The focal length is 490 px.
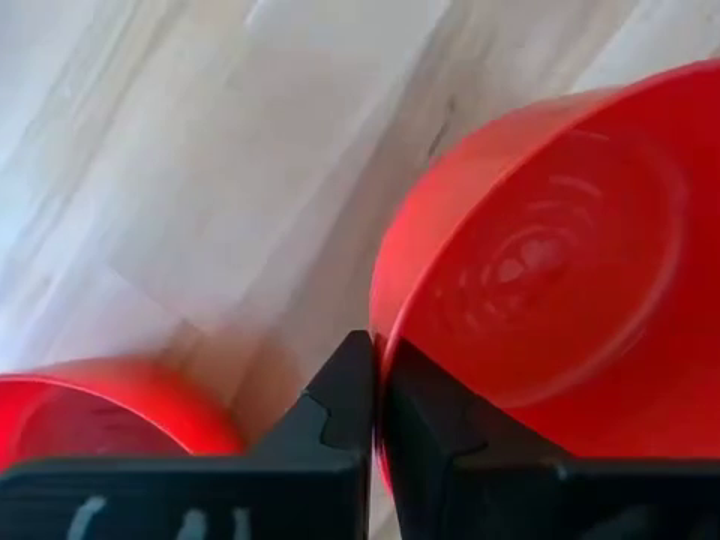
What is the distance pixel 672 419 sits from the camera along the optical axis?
0.130m

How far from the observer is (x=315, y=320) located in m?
0.162

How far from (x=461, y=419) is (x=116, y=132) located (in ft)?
0.463

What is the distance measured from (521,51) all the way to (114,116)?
0.127 m

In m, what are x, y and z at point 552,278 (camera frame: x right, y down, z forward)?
(0.056, 0.002, 0.144)

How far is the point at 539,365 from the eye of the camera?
5.85 inches

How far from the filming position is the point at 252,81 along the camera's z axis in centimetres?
14.9

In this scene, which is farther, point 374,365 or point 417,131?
point 417,131

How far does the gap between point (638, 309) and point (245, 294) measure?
121 mm

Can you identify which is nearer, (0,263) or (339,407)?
(339,407)

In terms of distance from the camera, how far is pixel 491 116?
150 mm

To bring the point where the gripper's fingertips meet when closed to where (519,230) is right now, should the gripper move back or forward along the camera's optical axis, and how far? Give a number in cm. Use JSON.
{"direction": "forward", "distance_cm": 2.7}

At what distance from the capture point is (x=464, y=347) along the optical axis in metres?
0.142

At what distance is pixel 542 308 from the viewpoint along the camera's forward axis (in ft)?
0.479

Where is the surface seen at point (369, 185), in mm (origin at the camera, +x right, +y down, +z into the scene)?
(3, -27, 154)

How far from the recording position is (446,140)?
151 millimetres

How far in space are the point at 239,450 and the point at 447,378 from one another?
0.100 meters

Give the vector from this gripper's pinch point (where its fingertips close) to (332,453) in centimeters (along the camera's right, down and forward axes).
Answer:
(-0.8, 0.2, -5.3)

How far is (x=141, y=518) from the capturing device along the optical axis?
0.034 metres

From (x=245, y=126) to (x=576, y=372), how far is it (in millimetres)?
127

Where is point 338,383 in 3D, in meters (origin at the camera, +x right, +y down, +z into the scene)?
(-0.004, 0.018, 0.078)

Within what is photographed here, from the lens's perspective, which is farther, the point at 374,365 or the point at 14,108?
the point at 14,108

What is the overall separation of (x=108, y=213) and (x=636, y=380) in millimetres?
170

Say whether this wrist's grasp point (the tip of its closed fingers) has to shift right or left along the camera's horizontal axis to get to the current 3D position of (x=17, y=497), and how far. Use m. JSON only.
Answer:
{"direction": "left", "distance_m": 0.029}

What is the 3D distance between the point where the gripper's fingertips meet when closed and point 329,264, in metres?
0.055
